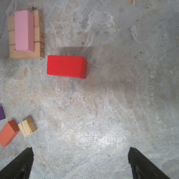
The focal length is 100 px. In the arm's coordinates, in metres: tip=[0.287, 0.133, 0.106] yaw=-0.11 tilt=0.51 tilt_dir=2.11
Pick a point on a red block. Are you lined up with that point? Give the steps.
Red block: at (65, 66)
Spot straight below the gripper: (96, 121)
Gap right in the image ≈ -0.042 m
Gap up in the image ≈ 0.089 m
Image right, in the arm's axes = (cos(yaw), sin(yaw)) = (cos(-0.11), sin(-0.11)) = (0.994, -0.110)
Image up, in the arm's axes = (-sin(yaw), cos(yaw)) = (0.110, 0.994)
Move = gap right * image right + gap up * image up = -0.042 * (0.994, -0.110) + 0.089 * (0.110, 0.994) = (-0.032, 0.093) m
Goal = tip + move = (0.287, 0.133) + (-0.032, 0.093) = (0.255, 0.226) m
Length of the move = sqrt((-0.032)^2 + 0.093^2) = 0.098 m
Lined up (within 0.02 m)? 0.098 >= 0.02, so no
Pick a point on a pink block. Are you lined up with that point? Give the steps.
Pink block: at (23, 31)
Spot straight below the gripper: (96, 121)
Gap right in the image ≈ -0.120 m
Gap up in the image ≈ 0.151 m
Image right, in the arm's axes = (cos(yaw), sin(yaw)) = (cos(-0.11), sin(-0.11)) = (0.994, -0.110)
Image up, in the arm's axes = (-sin(yaw), cos(yaw)) = (0.110, 0.994)
Move = gap right * image right + gap up * image up = -0.120 * (0.994, -0.110) + 0.151 * (0.110, 0.994) = (-0.103, 0.163) m
Goal = tip + move = (0.287, 0.133) + (-0.103, 0.163) = (0.184, 0.296) m
Length of the move = sqrt((-0.103)^2 + 0.163^2) = 0.193 m
Lined up (within 0.02 m)? 0.193 >= 0.02, so no
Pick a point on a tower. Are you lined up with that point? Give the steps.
Tower: at (25, 56)
Spot straight below the gripper: (96, 121)
Gap right in the image ≈ -0.136 m
Gap up in the image ≈ 0.116 m
Image right, in the arm's axes = (cos(yaw), sin(yaw)) = (cos(-0.11), sin(-0.11)) = (0.994, -0.110)
Image up, in the arm's axes = (-sin(yaw), cos(yaw)) = (0.110, 0.994)
Move = gap right * image right + gap up * image up = -0.136 * (0.994, -0.110) + 0.116 * (0.110, 0.994) = (-0.122, 0.130) m
Goal = tip + move = (0.287, 0.133) + (-0.122, 0.130) = (0.165, 0.263) m
Length of the move = sqrt((-0.122)^2 + 0.130^2) = 0.178 m
Lined up (within 0.02 m)? 0.178 >= 0.02, so no
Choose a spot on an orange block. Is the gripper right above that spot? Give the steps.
Orange block: at (7, 133)
Spot straight below the gripper: (96, 121)
Gap right in the image ≈ -0.203 m
Gap up in the image ≈ -0.039 m
Image right, in the arm's axes = (cos(yaw), sin(yaw)) = (cos(-0.11), sin(-0.11)) = (0.994, -0.110)
Image up, in the arm's axes = (-sin(yaw), cos(yaw)) = (0.110, 0.994)
Move = gap right * image right + gap up * image up = -0.203 * (0.994, -0.110) + (-0.039) * (0.110, 0.994) = (-0.206, -0.016) m
Goal = tip + move = (0.287, 0.133) + (-0.206, -0.016) = (0.081, 0.117) m
Length of the move = sqrt((-0.206)^2 + (-0.016)^2) = 0.207 m
Lined up (within 0.02 m)? 0.207 >= 0.02, so no
